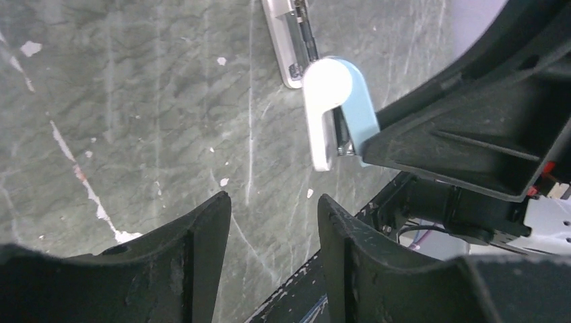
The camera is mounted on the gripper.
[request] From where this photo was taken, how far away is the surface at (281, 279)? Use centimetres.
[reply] 30.0 cm
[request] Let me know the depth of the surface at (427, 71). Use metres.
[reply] 0.469 m
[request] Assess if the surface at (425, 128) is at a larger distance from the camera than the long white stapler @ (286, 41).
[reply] no
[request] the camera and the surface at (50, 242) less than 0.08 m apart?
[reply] no
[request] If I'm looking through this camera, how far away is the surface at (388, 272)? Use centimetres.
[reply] 4.9 cm
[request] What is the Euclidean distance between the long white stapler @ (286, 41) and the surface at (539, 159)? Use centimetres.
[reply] 19.2 cm
